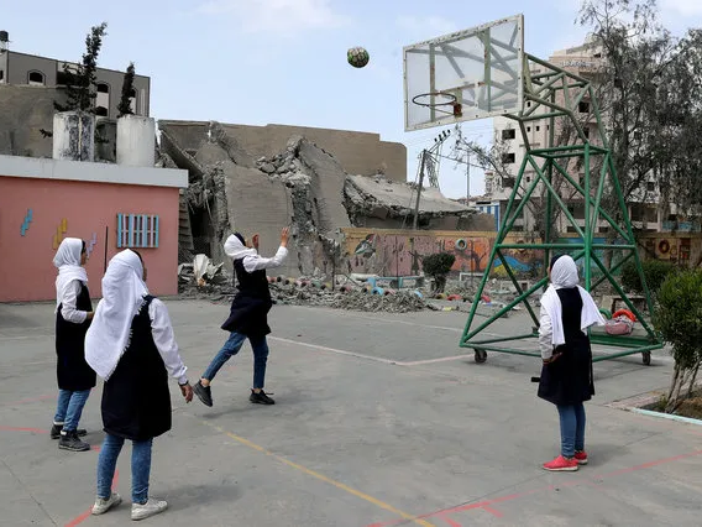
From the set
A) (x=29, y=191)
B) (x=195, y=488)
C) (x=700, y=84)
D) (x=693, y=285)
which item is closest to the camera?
(x=195, y=488)

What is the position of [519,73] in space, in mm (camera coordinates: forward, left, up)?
(8918, -2277, 2562)

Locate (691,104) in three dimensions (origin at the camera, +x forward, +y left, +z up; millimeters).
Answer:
(24310, -12503, 5833)

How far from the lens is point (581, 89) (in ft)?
33.0

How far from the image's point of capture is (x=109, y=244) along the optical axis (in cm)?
1871

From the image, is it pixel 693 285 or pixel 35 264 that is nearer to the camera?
pixel 693 285

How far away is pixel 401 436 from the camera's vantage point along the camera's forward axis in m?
5.62

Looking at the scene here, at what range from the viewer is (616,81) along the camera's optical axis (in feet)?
82.3

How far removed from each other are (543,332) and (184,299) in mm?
15533

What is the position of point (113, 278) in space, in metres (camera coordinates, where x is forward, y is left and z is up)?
(3.87, 1.40, -0.09)

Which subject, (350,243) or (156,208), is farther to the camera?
(350,243)

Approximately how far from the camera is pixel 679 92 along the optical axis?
24.3 meters

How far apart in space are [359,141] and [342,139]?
1.21 metres

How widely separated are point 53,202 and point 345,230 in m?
13.9

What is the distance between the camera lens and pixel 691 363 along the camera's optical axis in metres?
6.41

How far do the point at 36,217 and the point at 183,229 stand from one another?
9454mm

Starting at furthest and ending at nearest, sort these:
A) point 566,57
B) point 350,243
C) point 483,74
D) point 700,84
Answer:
point 566,57
point 350,243
point 700,84
point 483,74

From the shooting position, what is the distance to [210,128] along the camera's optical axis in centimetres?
3297

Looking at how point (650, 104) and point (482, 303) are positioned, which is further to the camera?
point (650, 104)

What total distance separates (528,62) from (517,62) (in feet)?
0.83

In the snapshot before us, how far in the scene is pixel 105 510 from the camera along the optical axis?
3.91 metres

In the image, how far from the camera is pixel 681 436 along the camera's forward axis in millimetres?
5712

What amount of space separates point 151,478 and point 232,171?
24.5 meters
